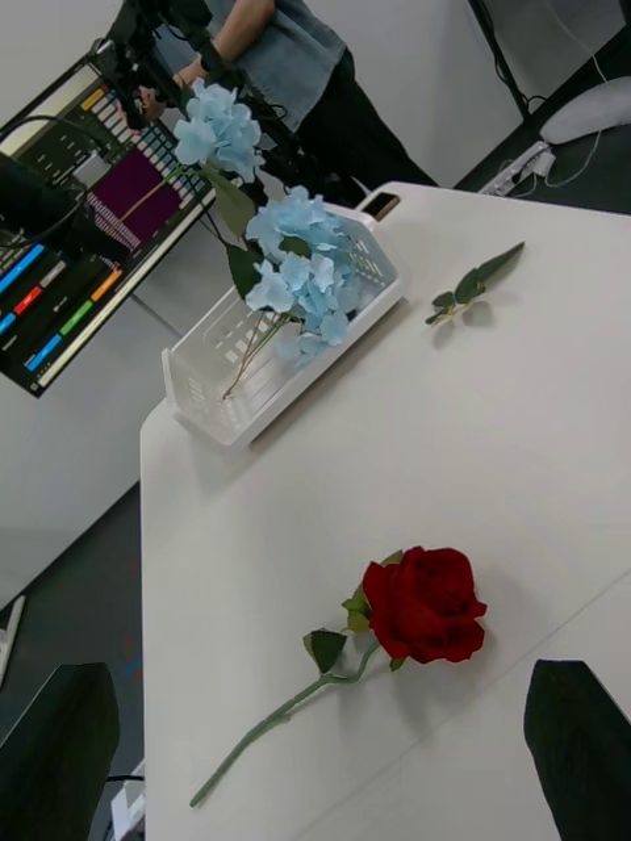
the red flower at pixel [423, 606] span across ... 7.4 centimetres
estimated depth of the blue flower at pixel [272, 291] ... 63.5 centimetres
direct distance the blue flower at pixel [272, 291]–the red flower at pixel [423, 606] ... 42.9 centimetres
